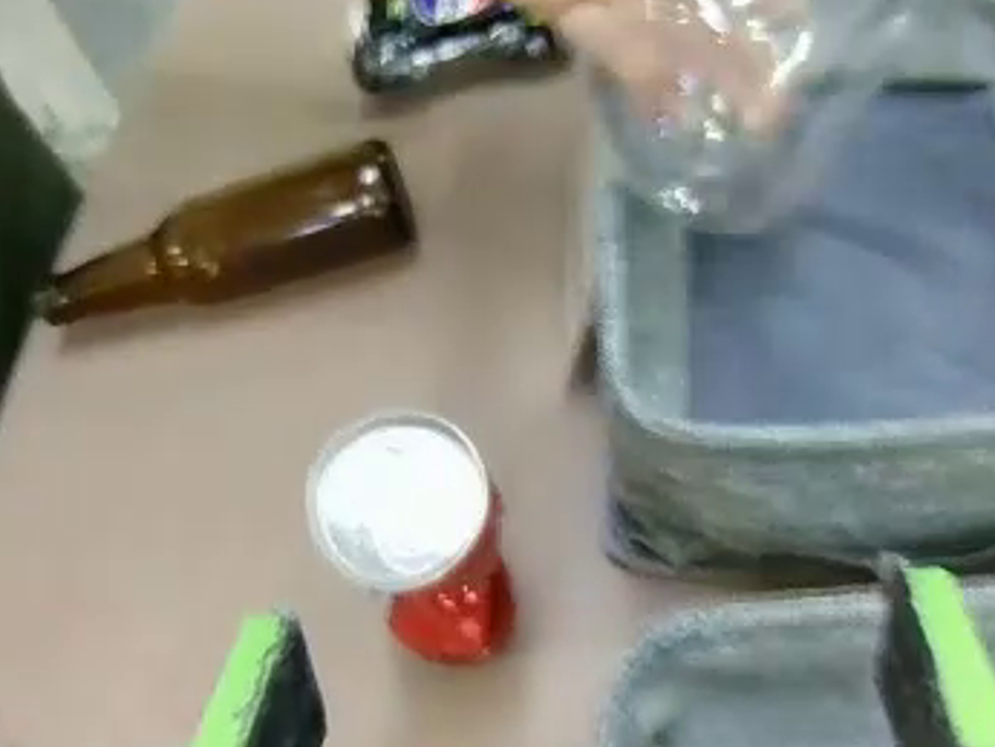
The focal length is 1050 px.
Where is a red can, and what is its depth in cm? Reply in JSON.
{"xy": [399, 485], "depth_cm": 29.3}
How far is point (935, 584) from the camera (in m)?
0.124
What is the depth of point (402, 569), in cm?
28.2
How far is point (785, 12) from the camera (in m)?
0.312
